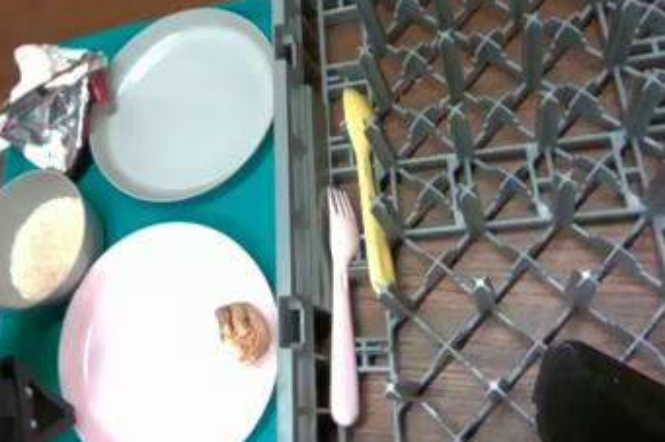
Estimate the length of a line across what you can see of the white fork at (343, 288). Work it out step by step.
Actual span: about 15.5 cm
Opposite edges: (343, 191), (343, 425)
Span in the image = 425 - 191 = 234 px
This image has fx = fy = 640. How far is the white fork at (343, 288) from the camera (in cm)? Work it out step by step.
Depth = focal length * actual span / span in the image = 640 * 15.5 / 234 = 42.4 cm
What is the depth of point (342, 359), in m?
0.407
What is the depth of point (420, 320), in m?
0.416
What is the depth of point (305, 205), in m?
0.423
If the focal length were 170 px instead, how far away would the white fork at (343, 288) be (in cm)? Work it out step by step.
Depth = focal length * actual span / span in the image = 170 * 15.5 / 234 = 11.3 cm
